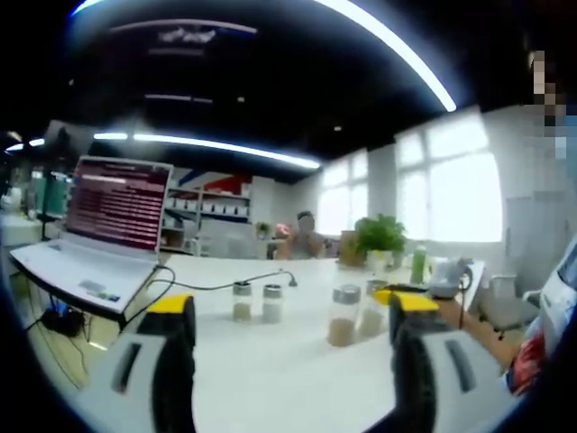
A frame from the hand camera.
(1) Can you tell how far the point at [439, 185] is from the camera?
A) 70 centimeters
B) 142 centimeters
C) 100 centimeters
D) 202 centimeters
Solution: D) 202 centimeters
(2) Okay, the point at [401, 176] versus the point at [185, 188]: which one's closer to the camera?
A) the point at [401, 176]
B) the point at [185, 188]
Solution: A) the point at [401, 176]
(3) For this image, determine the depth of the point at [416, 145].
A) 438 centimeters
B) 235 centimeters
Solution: B) 235 centimeters
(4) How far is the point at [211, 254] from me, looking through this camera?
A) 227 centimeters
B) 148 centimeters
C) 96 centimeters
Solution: B) 148 centimeters
